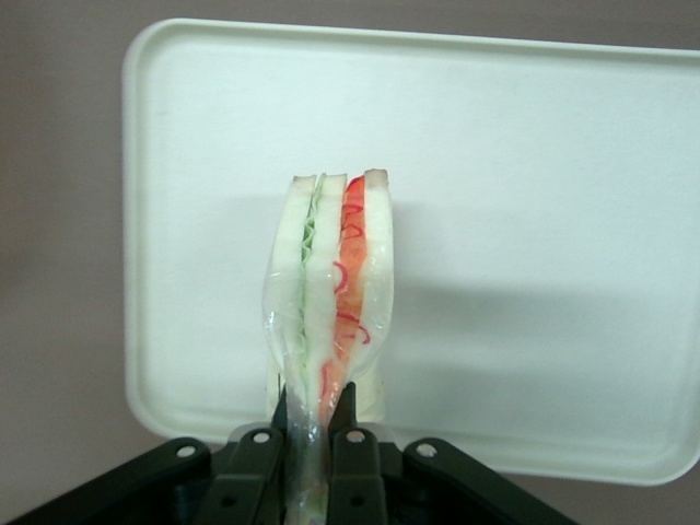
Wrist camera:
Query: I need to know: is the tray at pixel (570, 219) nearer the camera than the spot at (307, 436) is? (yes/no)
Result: No.
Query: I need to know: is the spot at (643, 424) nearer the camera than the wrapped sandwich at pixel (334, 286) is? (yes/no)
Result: No.
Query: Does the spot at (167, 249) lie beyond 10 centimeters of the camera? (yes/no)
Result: Yes.
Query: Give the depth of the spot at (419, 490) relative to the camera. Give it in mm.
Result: 104 millimeters.
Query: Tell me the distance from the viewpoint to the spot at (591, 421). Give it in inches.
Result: 11.1 inches.
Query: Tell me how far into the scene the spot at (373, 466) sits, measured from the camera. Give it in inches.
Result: 4.1 inches.
